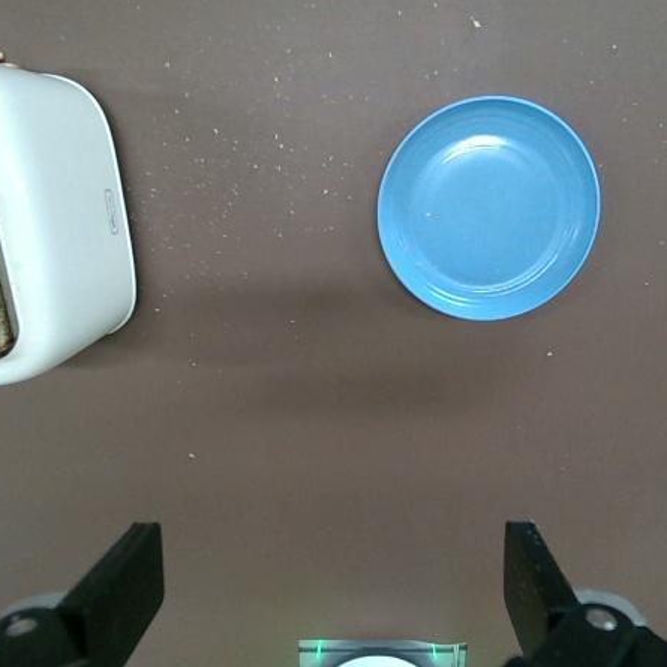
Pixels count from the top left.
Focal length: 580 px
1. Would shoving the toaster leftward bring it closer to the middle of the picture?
no
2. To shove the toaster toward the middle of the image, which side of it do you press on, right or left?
left
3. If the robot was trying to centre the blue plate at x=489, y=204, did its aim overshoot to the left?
yes
